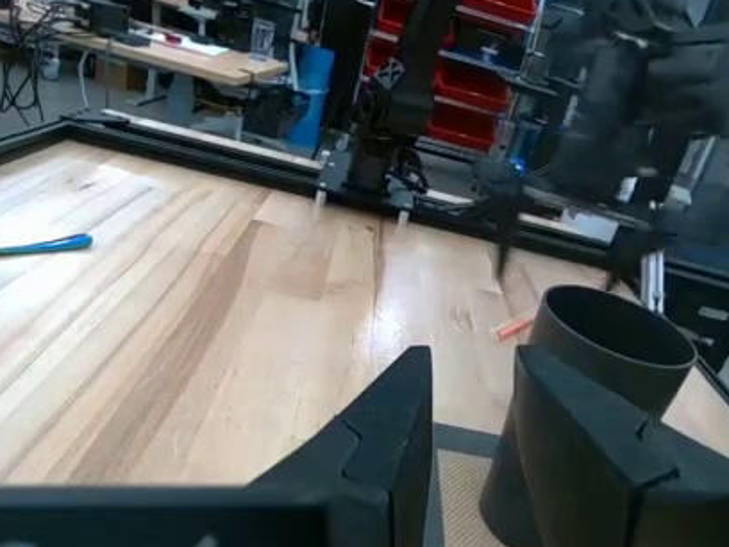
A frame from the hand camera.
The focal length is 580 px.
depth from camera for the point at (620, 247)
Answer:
It's 80.2cm away.
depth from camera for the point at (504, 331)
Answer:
It's 54.7cm away.
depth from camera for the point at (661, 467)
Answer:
It's 6.0cm away.
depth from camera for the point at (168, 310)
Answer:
It's 45.8cm away.
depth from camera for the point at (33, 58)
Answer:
It's 240.4cm away.
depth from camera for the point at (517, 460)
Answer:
It's 29.8cm away.
